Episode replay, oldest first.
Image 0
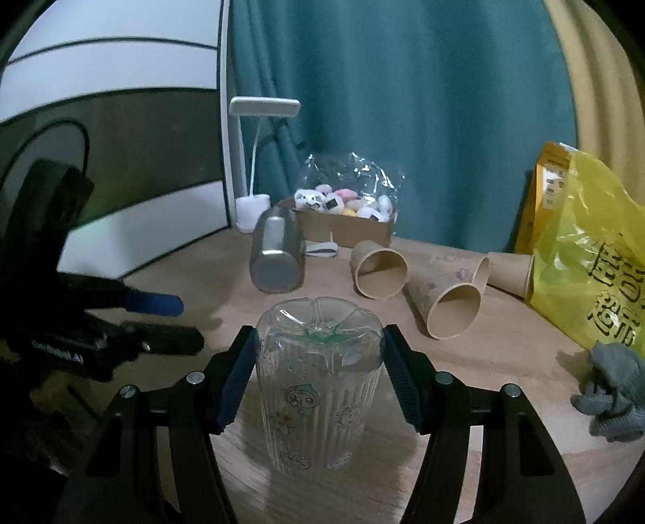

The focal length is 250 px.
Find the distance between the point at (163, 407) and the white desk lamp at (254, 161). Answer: roughly 0.598 metres
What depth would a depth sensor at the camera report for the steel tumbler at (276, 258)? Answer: roughly 0.312 metres
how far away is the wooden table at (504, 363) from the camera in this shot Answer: roughly 0.195 metres
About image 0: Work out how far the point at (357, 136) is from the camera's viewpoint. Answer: roughly 0.484 metres
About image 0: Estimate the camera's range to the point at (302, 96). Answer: roughly 0.492 metres
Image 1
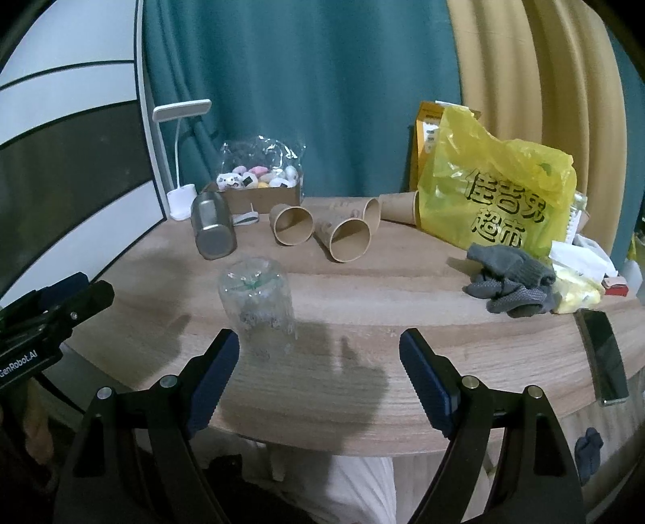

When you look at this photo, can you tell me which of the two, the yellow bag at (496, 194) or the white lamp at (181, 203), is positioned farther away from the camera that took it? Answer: the white lamp
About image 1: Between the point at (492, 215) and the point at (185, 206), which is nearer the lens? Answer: the point at (492, 215)
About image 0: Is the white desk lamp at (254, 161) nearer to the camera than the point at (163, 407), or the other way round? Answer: the point at (163, 407)
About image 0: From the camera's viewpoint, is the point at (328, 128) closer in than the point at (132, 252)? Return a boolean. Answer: false
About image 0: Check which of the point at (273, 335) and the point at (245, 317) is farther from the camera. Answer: the point at (245, 317)
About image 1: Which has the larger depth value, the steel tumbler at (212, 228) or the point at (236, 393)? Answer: the steel tumbler at (212, 228)
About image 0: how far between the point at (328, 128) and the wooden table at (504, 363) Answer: roughly 0.539 metres
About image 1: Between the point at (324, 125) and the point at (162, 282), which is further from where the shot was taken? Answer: the point at (324, 125)
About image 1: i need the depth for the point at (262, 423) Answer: roughly 0.185 metres
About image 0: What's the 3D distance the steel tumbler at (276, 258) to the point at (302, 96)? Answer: roughly 0.430 metres
